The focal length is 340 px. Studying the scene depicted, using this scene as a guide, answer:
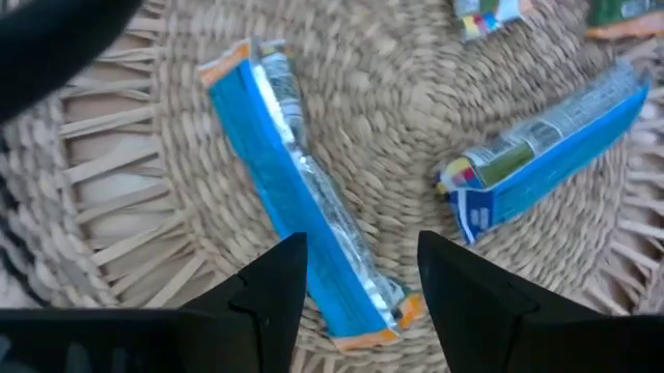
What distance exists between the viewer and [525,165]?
149 mm

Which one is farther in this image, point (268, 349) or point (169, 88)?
point (169, 88)

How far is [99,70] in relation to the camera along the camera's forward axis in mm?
136

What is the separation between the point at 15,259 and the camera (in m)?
0.126

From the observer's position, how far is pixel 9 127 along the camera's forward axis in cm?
12.8

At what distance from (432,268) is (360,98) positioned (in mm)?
94

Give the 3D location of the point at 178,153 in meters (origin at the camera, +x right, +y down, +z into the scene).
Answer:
(-0.065, -0.015, 0.140)

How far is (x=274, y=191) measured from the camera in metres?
0.135

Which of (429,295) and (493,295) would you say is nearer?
(493,295)

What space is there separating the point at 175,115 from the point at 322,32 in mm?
76

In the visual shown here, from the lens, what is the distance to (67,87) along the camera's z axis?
0.436 feet

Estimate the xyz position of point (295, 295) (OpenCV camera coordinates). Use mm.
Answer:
(-10, 28, 87)

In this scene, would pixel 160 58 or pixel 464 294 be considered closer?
pixel 464 294

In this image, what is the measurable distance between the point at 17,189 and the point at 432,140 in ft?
0.577

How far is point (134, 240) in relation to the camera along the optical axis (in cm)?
13.5

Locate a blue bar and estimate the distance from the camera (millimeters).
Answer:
(301,202), 133 millimeters

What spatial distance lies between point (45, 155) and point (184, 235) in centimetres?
6.1

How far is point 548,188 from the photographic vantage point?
15.8 centimetres
